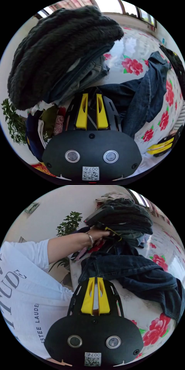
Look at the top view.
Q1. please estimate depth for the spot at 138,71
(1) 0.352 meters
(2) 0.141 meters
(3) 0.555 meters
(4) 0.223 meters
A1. (4)

